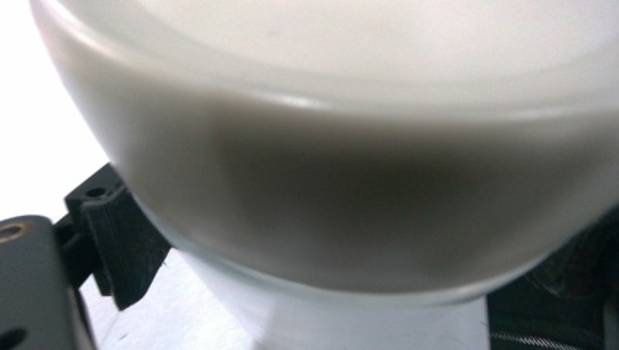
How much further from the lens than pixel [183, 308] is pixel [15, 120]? By about 61 millimeters.
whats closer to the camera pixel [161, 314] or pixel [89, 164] Should be pixel [161, 314].
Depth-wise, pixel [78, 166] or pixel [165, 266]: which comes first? Looks like pixel [165, 266].
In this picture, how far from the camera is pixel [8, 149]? Maybe 219 millimeters.
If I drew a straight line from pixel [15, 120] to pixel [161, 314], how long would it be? About 192 millimeters.
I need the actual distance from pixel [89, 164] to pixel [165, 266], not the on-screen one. Around 98 millimeters.
